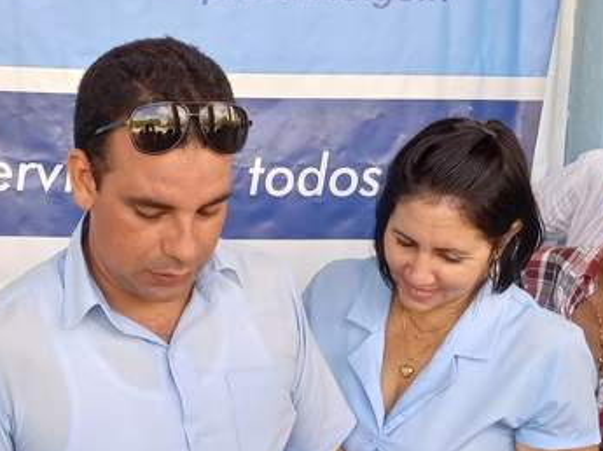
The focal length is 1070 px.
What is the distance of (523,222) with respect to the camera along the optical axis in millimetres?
1766

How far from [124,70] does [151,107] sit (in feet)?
0.24

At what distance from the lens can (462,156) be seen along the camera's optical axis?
5.60ft

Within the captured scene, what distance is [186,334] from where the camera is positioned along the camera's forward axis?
4.79 feet

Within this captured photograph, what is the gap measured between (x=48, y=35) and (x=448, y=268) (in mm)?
1606

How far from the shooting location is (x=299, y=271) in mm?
3278

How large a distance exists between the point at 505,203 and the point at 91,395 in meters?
0.72

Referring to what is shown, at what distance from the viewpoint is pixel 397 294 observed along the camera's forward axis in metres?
1.79

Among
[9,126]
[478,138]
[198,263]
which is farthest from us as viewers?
[9,126]

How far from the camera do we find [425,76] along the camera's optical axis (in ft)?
10.6

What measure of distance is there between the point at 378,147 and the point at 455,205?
1.57 m

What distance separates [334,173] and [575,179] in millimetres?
684

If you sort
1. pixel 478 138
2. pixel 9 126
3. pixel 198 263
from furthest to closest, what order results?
pixel 9 126, pixel 478 138, pixel 198 263

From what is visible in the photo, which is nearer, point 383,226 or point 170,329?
point 170,329

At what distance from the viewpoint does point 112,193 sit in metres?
1.38

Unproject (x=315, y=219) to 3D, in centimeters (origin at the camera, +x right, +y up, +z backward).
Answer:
(4, 2, -325)

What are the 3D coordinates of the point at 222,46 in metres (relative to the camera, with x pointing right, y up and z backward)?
(-0.22, 0.49, -3.05)

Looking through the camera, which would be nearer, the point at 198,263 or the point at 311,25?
the point at 198,263

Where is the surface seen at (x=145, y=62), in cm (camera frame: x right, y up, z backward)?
(-20, 21, -139)

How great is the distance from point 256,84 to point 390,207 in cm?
141

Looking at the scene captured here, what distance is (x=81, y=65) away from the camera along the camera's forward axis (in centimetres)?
294

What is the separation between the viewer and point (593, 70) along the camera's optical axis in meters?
3.41
